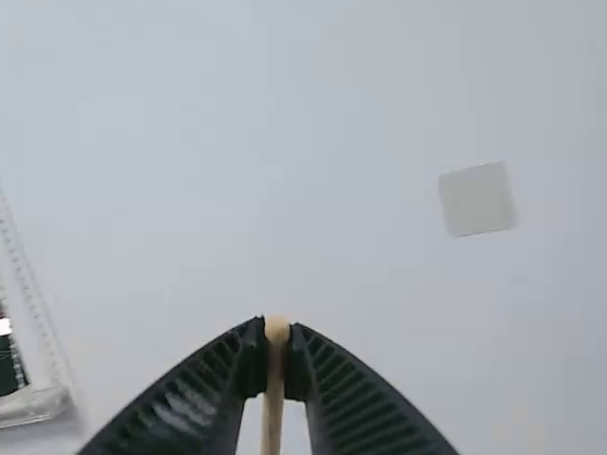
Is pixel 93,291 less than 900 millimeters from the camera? Yes.
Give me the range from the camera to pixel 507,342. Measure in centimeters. About 44.6 centimeters.
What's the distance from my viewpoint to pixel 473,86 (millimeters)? About 424 millimeters.
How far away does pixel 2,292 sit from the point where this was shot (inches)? About 24.9 inches.
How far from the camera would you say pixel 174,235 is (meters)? About 0.547 meters.
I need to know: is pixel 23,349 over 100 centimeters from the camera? No.
